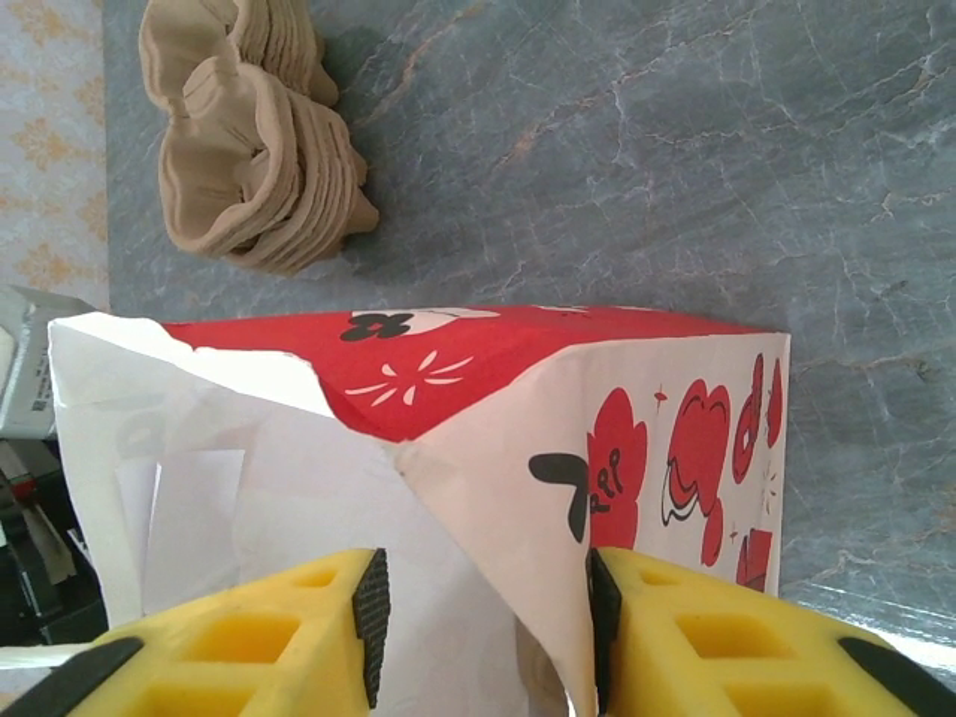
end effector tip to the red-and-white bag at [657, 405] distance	7.2 cm.
